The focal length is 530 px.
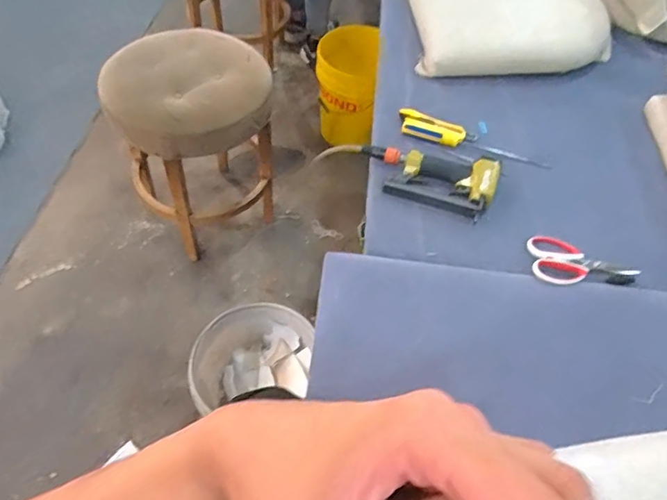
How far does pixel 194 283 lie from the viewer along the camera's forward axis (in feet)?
5.793

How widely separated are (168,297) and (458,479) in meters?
1.702

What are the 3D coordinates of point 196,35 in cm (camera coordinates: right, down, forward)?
(-38.7, -61.0, 151.3)

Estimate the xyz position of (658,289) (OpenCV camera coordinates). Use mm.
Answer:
(539, 65, 886)

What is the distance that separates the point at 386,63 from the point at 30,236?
1.330m

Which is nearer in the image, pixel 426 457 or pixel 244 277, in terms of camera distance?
pixel 426 457

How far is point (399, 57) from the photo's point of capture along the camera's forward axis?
118.5cm

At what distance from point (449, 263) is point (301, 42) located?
70.67 inches

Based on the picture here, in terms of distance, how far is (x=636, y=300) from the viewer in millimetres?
872

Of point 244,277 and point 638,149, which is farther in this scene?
point 244,277

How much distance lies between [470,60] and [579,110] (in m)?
0.255

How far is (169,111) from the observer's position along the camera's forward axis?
135.8 cm

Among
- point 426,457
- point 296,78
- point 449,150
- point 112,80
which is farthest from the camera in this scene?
point 296,78

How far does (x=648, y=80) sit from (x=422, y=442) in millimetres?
1339

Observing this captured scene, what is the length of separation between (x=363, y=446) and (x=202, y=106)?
133.6cm

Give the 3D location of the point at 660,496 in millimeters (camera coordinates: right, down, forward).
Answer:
(145, 110, 237)

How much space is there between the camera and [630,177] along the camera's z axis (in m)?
1.026

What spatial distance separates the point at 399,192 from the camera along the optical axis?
970 millimetres

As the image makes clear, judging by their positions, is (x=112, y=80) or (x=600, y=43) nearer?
(x=600, y=43)

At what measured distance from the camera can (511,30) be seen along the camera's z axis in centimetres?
116.2

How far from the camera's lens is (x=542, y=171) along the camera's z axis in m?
1.029

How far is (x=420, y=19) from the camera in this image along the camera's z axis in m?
1.231

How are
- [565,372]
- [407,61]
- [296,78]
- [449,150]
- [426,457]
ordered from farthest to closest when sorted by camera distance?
[296,78], [407,61], [449,150], [565,372], [426,457]
